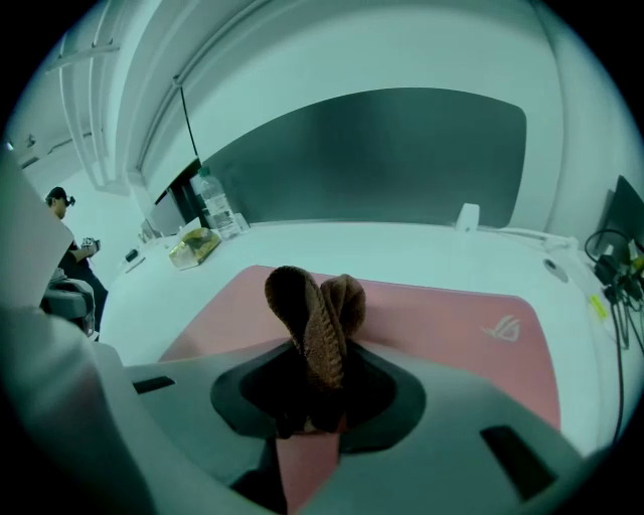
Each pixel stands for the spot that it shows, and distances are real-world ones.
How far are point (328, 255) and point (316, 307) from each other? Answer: approx. 17.8 cm
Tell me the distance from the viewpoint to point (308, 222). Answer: approx. 38.3 cm
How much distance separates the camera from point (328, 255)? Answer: approx. 25.4 cm
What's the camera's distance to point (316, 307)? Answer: approx. 8.0 cm
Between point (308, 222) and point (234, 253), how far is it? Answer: approx. 19.7 cm
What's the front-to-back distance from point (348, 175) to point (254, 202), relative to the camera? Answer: approx. 12.7 cm
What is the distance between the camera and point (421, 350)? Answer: approx. 11.0 cm
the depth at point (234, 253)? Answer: approx. 33.5 cm
